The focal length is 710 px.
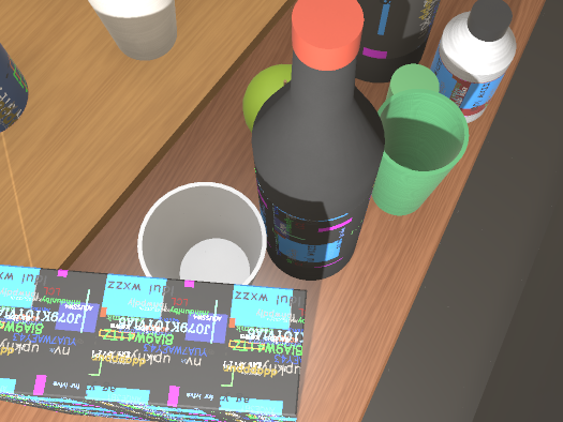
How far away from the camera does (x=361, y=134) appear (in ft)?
1.207

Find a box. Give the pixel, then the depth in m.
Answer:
(126, 346), 0.334 m

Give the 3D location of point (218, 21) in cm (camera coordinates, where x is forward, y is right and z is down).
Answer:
(62.7, -5.6, -16.7)

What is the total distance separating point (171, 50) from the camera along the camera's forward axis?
24.30 inches

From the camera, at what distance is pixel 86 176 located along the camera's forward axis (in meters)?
0.579

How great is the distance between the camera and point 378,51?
1.888 ft

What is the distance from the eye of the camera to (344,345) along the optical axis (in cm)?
54.6

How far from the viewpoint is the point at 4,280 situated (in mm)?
346

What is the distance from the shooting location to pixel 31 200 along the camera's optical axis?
0.573 metres

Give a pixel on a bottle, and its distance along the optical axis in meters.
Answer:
(317, 142), 0.357 meters

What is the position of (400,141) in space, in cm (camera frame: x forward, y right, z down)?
(55.5, 9.4, -5.5)

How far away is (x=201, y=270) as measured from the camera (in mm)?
564
